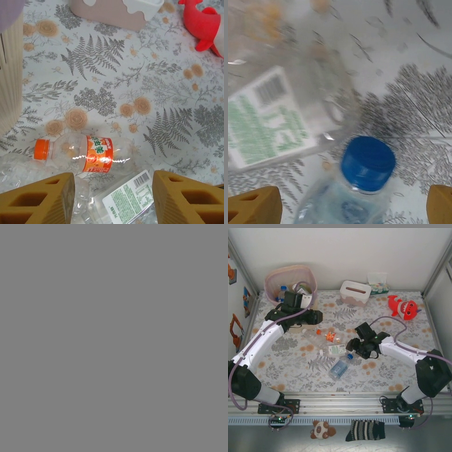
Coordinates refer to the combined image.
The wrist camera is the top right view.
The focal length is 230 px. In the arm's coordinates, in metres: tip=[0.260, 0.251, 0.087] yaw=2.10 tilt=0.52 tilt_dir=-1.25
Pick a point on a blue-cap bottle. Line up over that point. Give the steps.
Blue-cap bottle: at (361, 179)
Spot straight below the gripper: (405, 133)
Gap right in the picture ≈ -0.013 m
Gap up in the picture ≈ -0.014 m
Picture right, in the arm's axes = (cos(yaw), sin(yaw)) = (cos(2.10), sin(2.10)) = (-0.505, 0.863)
Picture up, in the arm's axes = (-sin(yaw), cos(yaw)) = (-0.863, -0.505)
Move = gap right × picture right + gap up × picture up = -0.013 × (-0.505, 0.863) + (-0.014) × (-0.863, -0.505) = (0.019, -0.004) m
Target = tip + move = (0.260, 0.251) + (0.019, -0.004) = (0.279, 0.247) m
Distance to move = √(0.019² + (-0.004)²) = 0.019 m
Already lined up (within 0.02 m)? 0.019 < 0.02, so yes
